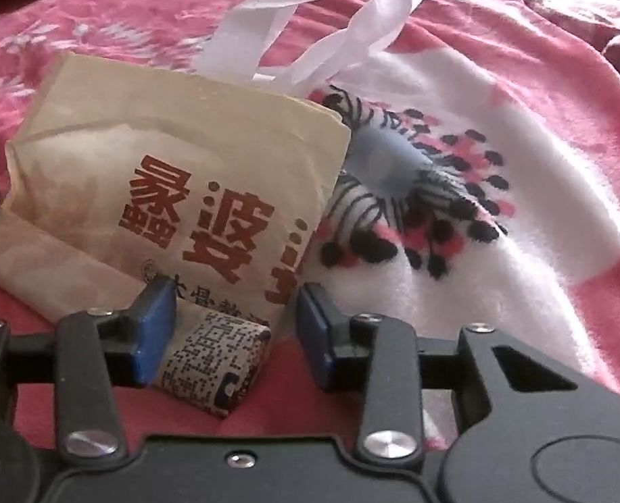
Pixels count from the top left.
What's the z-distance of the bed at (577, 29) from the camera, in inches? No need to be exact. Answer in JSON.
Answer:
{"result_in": 12}
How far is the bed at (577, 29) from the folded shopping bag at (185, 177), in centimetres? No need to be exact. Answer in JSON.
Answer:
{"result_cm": 31}
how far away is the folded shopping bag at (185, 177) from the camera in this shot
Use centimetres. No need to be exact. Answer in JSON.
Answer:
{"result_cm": 18}
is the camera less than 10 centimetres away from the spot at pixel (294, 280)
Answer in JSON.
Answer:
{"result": false}
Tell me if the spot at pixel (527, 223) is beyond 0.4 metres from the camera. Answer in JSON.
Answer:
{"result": false}
